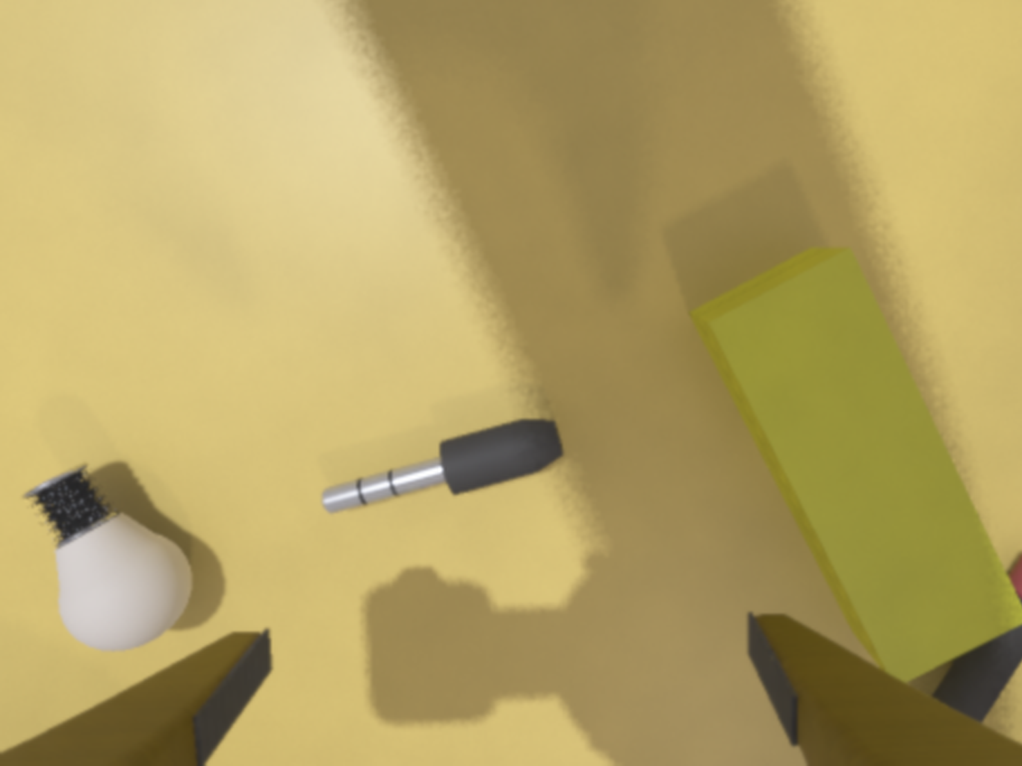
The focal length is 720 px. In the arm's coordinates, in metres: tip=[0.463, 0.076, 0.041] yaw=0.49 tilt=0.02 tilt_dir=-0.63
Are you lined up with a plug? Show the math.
Plug: pixel (460, 464)
Where the gripper would land: (525, 505)
Error right in the image ≈ -0.014 m
Error up in the image ≈ 0.014 m
Image right, in the arm's axes = (cos(yaw), sin(yaw)) = (cos(0.49), sin(0.49)) = (0.882, 0.471)
Image up, in the arm's axes = (-sin(yaw), cos(yaw)) = (-0.471, 0.882)
Move = error right * image right + error up * image up = -0.014 * (0.882, 0.471) + 0.014 * (-0.471, 0.882) = (-0.019, 0.006) m
New position = tip + move = (0.463, 0.076) + (-0.019, 0.006) = (0.444, 0.082) m
Length of the move = sqrt((-0.019)^2 + 0.006^2) = 0.01992 m
Lined up (within 0.02 m)? 0.01992 < 0.02, so yes
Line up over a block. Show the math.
Block: pixel (859, 460)
Where the gripper would land: (525, 505)
Error right in the image ≈ 0.073 m
Error up in the image ≈ 0.016 m
Image right, in the arm's axes = (cos(yaw), sin(yaw)) = (cos(0.49), sin(0.49)) = (0.882, 0.471)
Image up, in the arm's axes = (-sin(yaw), cos(yaw)) = (-0.471, 0.882)
Move = error right * image right + error up * image up = 0.073 * (0.882, 0.471) + 0.016 * (-0.471, 0.882) = (0.057, 0.048) m
New position = tip + move = (0.463, 0.076) + (0.057, 0.048) = (0.520, 0.124) m
Length of the move = sqrt(0.057^2 + 0.048^2) = 0.075 m
Lined up already (within 0.02 m)? 0.075 >= 0.02, so no
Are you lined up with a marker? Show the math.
Marker: pixel (1002, 655)
Where the gripper would land: (525, 505)
Error right in the image ≈ 0.114 m
Error up in the image ≈ -0.037 m
Image right, in the arm's axes = (cos(yaw), sin(yaw)) = (cos(0.49), sin(0.49)) = (0.882, 0.471)
Image up, in the arm's axes = (-sin(yaw), cos(yaw)) = (-0.471, 0.882)
Move = error right * image right + error up * image up = 0.114 * (0.882, 0.471) + (-0.037) * (-0.471, 0.882) = (0.118, 0.021) m
New position = tip + move = (0.463, 0.076) + (0.118, 0.021) = (0.581, 0.097) m
Length of the move = sqrt(0.118^2 + 0.021^2) = 0.120 m
Lined up (within 0.02 m)? 0.120 >= 0.02, so no
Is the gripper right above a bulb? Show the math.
Bulb: pixel (110, 567)
Where the gripper would land: (525, 505)
Error right in the image ≈ -0.088 m
Error up in the image ≈ -0.003 m
Image right, in the arm's axes = (cos(yaw), sin(yaw)) = (cos(0.49), sin(0.49)) = (0.882, 0.471)
Image up, in the arm's axes = (-sin(yaw), cos(yaw)) = (-0.471, 0.882)
Move = error right * image right + error up * image up = -0.088 * (0.882, 0.471) + (-0.003) * (-0.471, 0.882) = (-0.076, -0.044) m
New position = tip + move = (0.463, 0.076) + (-0.076, -0.044) = (0.387, 0.032) m
Length of the move = sqrt((-0.076)^2 + (-0.044)^2) = 0.088 m
Lined up (within 0.02 m)? 0.088 >= 0.02, so no
